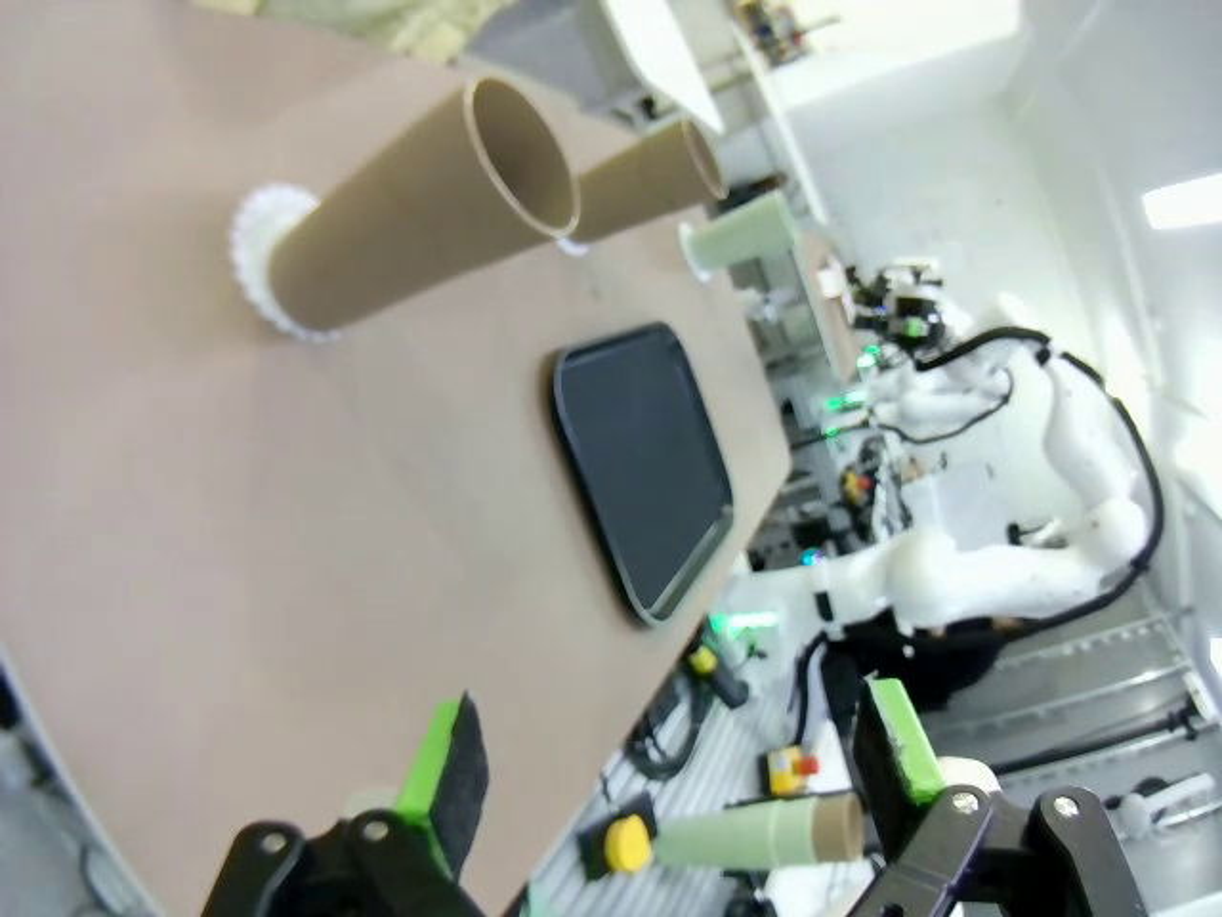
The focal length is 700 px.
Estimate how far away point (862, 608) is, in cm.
106.7
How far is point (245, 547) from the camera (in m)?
0.298
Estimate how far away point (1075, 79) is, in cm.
296.7
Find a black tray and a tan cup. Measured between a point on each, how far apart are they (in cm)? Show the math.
Black tray: pixel (638, 438), depth ≈ 69.5 cm
Tan cup: pixel (472, 186), depth ≈ 27.2 cm
Gap in the image plane ≈ 12.3 cm
Depth gap = 69.5 - 27.2 = 42.3 cm
Straight-line distance = √(gap in the image plane² + depth gap²) = √(12.3² + 42.3²) = 44.1 cm
